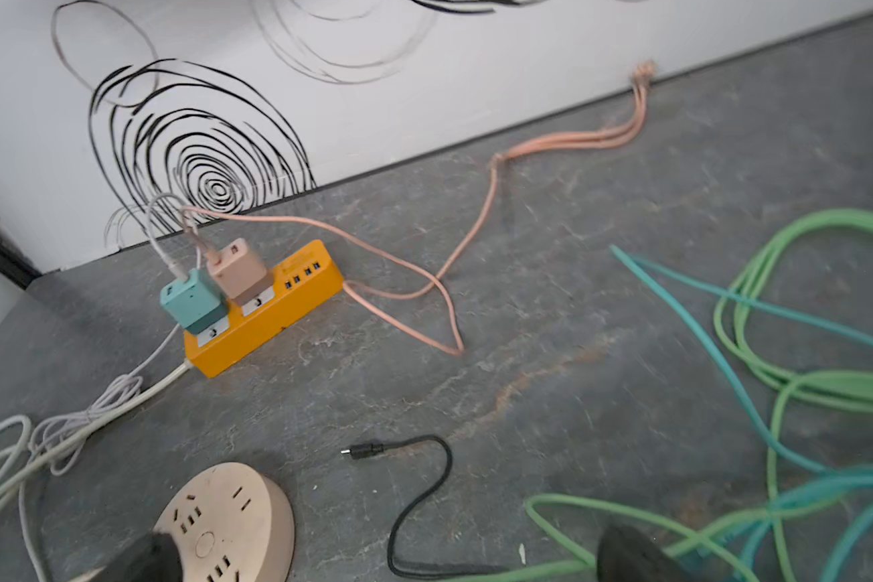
**When painting this scene from back to front, would the disc be painted before the orange strip?**
no

**From the camera's view, does the disc add to the count of things on the gripper's left side?**
yes

**If the gripper must move toward the orange strip, should it shift right or left in the camera image?**
left

**Would nudging the camera leftward bring the disc closer to the middle of the view?**
yes

**Sweeping upward from the bottom border of the picture, would the disc be reached after the orange strip?**
no

**On which side should I place a label so it sits over the orange strip, left or right?**
left

